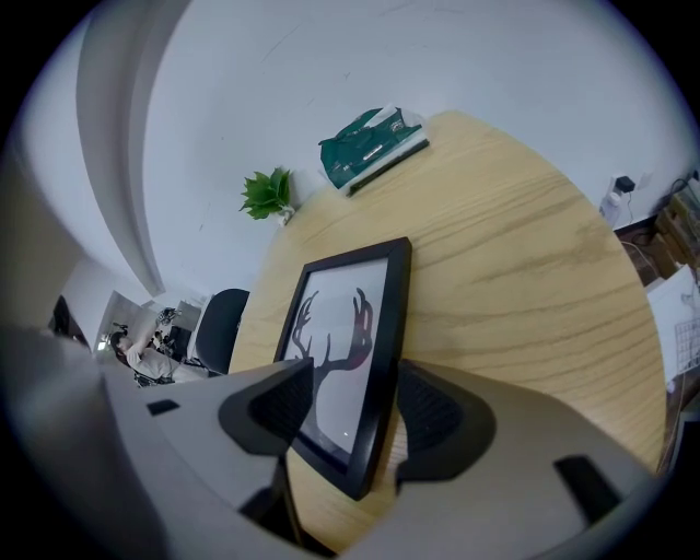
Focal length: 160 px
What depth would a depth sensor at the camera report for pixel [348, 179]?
23.3 cm
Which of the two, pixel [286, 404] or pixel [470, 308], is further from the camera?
pixel [470, 308]
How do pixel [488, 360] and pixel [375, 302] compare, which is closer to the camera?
pixel [488, 360]
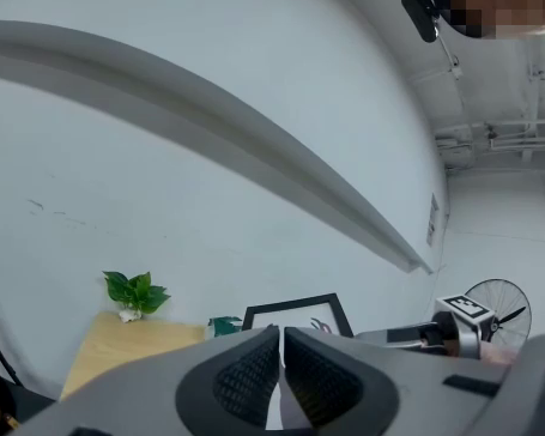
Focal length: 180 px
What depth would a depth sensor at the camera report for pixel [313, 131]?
65.8 cm
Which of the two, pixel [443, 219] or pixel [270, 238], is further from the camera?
pixel [443, 219]
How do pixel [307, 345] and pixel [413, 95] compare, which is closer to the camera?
pixel [307, 345]
